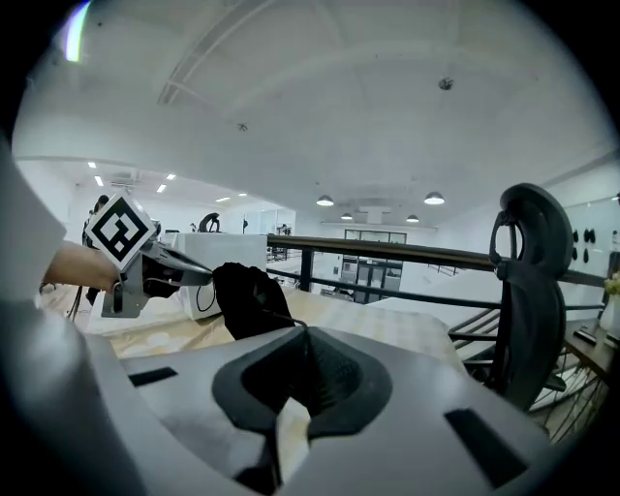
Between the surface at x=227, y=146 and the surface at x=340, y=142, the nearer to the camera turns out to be the surface at x=227, y=146.
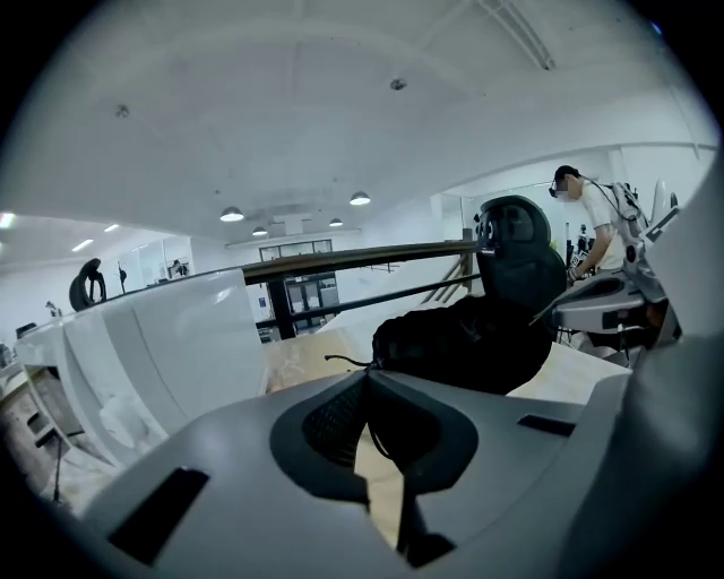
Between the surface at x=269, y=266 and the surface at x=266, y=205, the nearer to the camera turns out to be the surface at x=269, y=266.
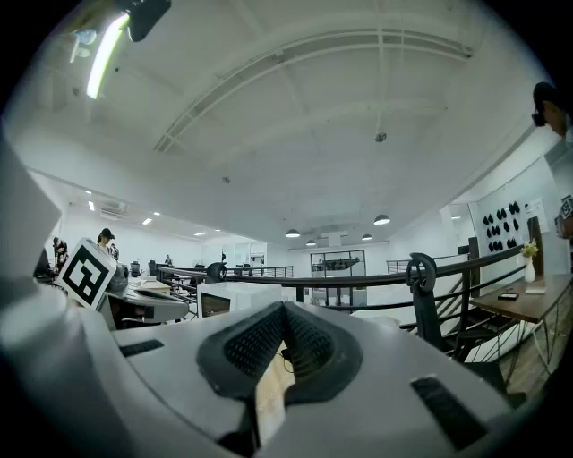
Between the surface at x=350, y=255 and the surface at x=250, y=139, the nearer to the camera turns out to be the surface at x=250, y=139.
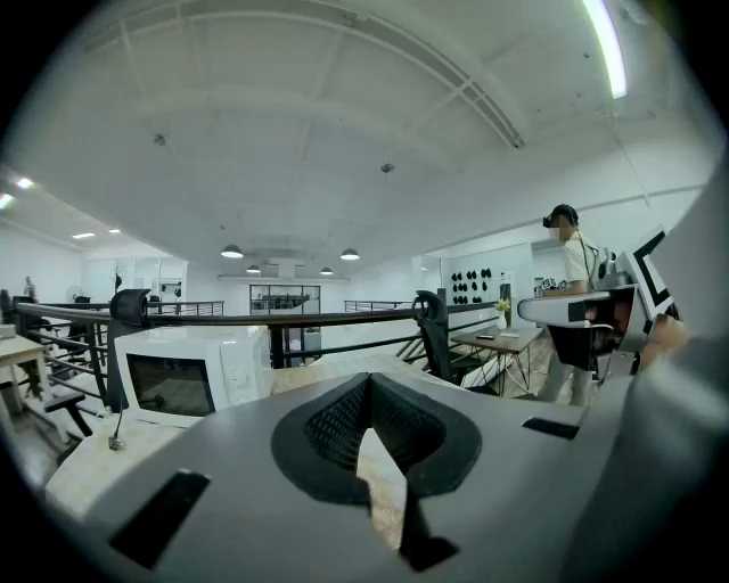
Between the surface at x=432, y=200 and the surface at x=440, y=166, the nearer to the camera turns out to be the surface at x=440, y=166.
